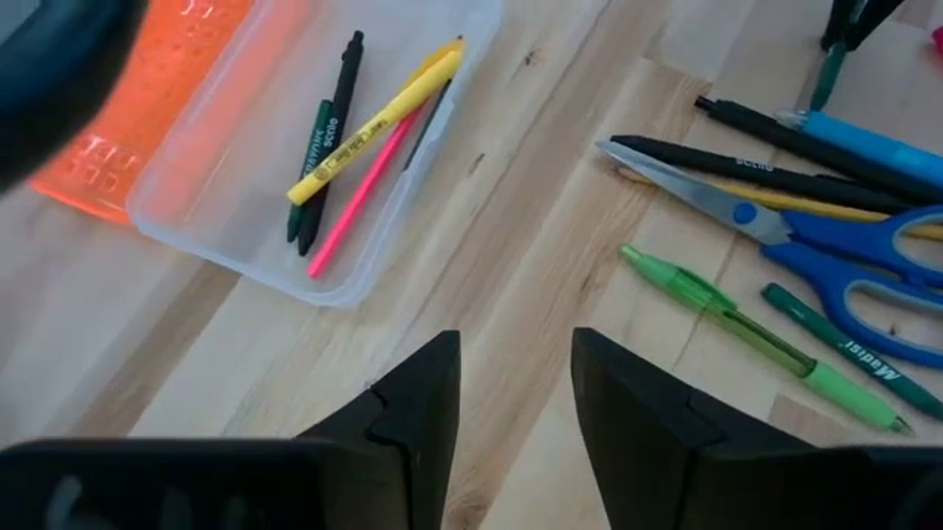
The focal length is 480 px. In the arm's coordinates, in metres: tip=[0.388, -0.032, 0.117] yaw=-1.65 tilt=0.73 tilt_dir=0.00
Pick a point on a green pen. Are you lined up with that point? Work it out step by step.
Green pen: at (669, 277)
Spot straight below the gripper: (516, 408)
Offset right in the picture: about 0.075 m
Offset up in the picture: about 0.059 m
Picture right, in the arm's axes = (cos(yaw), sin(yaw)) = (cos(-1.65), sin(-1.65)) = (-0.079, -0.997)
Picture up, in the arm's axes = (-sin(yaw), cos(yaw)) = (0.997, -0.079)
Move = offset right * picture right + offset up * picture up = 0.075 * (-0.079, -0.997) + 0.059 * (0.997, -0.079) = (0.053, -0.079) m
Goal = tip + move = (0.388, -0.032) + (0.053, -0.079) = (0.441, -0.111) m
Length of the move = sqrt(0.053^2 + (-0.079)^2) = 0.095 m
Lined up (within 0.02 m)? 0.095 >= 0.02, so no
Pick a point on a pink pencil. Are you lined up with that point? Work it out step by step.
Pink pencil: at (391, 149)
Spot straight below the gripper: (516, 408)
Offset right in the picture: about -0.066 m
Offset up in the picture: about 0.139 m
Picture right, in the arm's axes = (cos(yaw), sin(yaw)) = (cos(-1.65), sin(-1.65)) = (-0.079, -0.997)
Picture up, in the arm's axes = (-sin(yaw), cos(yaw)) = (0.997, -0.079)
Move = offset right * picture right + offset up * picture up = -0.066 * (-0.079, -0.997) + 0.139 * (0.997, -0.079) = (0.144, 0.055) m
Goal = tip + move = (0.388, -0.032) + (0.144, 0.055) = (0.532, 0.023) m
Length of the move = sqrt(0.144^2 + 0.055^2) = 0.154 m
Lined up (within 0.02 m)? 0.154 >= 0.02, so no
